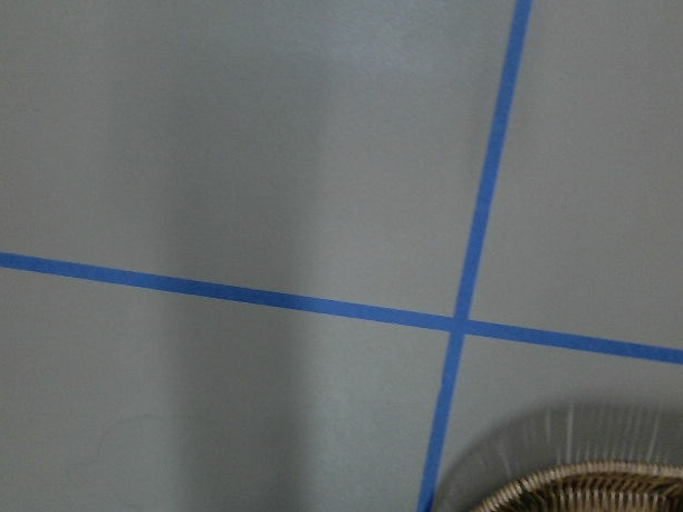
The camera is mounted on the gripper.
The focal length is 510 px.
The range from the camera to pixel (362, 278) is 337 mm.
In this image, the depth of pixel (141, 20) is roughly 325 mm.
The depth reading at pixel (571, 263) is 332 mm.
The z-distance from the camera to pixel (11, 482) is 359 mm.
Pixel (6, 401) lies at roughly 353 mm from the camera.
